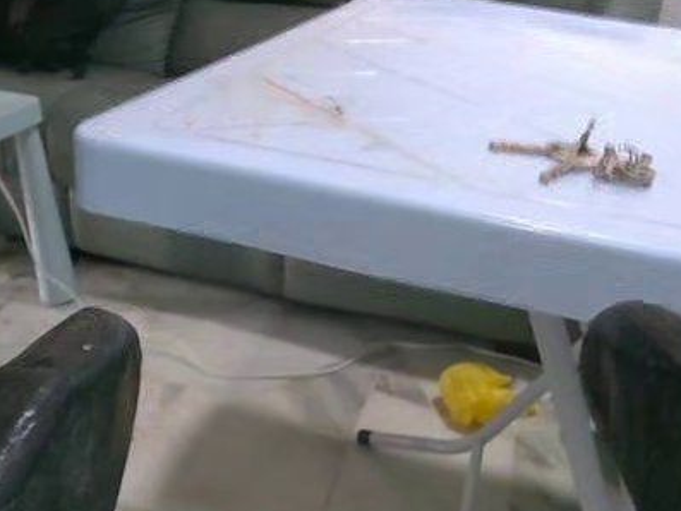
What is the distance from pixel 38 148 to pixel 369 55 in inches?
39.70

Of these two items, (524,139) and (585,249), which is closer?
(585,249)

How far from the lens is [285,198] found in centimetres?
33.9

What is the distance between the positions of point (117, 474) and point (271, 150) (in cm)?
29.4

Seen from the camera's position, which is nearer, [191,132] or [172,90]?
[191,132]

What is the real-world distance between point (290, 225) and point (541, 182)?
129 mm

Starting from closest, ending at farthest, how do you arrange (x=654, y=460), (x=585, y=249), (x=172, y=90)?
(x=654, y=460) → (x=585, y=249) → (x=172, y=90)

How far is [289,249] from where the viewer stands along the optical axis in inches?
13.59

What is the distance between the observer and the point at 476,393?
1.265 meters

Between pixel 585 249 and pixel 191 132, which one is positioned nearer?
pixel 585 249

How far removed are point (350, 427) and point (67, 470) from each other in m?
1.228

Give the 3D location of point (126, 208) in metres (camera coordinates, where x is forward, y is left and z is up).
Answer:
(0.363, 0.112, 0.024)

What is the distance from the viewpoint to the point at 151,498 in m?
1.061

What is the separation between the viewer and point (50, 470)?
0.065 metres

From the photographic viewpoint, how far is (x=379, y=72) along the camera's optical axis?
0.559 meters

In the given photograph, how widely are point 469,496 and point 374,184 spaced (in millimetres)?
735

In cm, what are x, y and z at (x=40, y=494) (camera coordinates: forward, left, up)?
(6.2, 2.8, -2.2)

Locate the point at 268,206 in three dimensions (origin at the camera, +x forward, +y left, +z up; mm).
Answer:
(342, 35, 23)

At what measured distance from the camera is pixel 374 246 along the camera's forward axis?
0.333 metres

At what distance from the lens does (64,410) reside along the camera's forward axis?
0.226 ft

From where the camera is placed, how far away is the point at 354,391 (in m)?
1.351

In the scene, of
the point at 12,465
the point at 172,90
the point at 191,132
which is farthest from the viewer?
the point at 172,90
